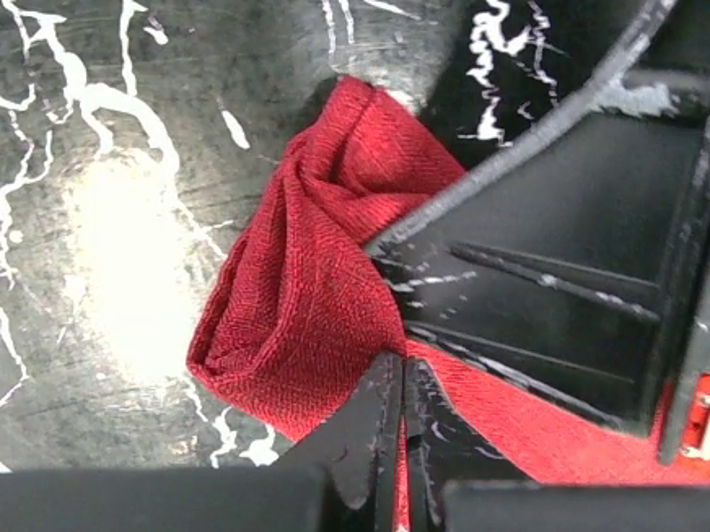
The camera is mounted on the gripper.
Input: What's the depth to pixel 525,300? Report lengths in centimeters. Answer in JSON.
Output: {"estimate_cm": 13.1}
Input: How far does the camera sit from pixel 114,241? Report lengths in centimeters. Answer in JSON.
Output: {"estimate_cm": 17.1}
Input: For pixel 502,314 and pixel 225,8, which is farther from the camera? Answer in JSON.
Output: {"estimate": "pixel 225,8"}
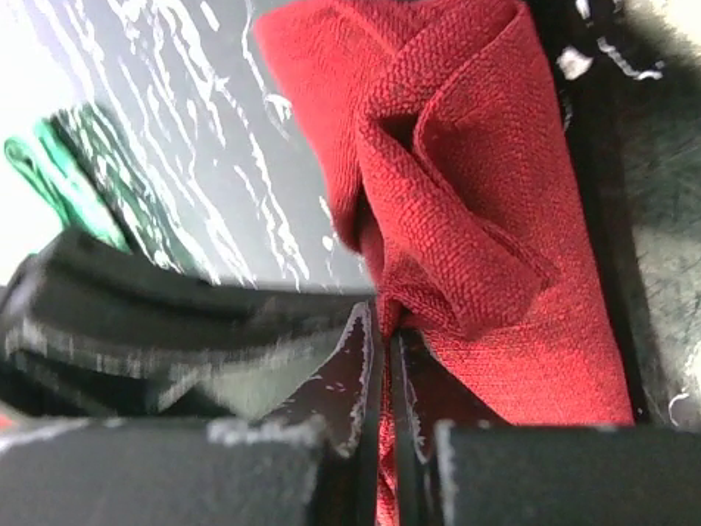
Input: What's the depth to pixel 614,369? Report lengths in centimeters. Answer in JSON.
Output: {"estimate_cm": 14.2}
Input: How far does the camera sit from pixel 591,414? Report lengths in centimeters. Answer in JSON.
Output: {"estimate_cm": 14.2}
Input: For pixel 314,180 and pixel 635,151, which is farther from the camera? Answer in JSON.
Output: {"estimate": "pixel 314,180"}
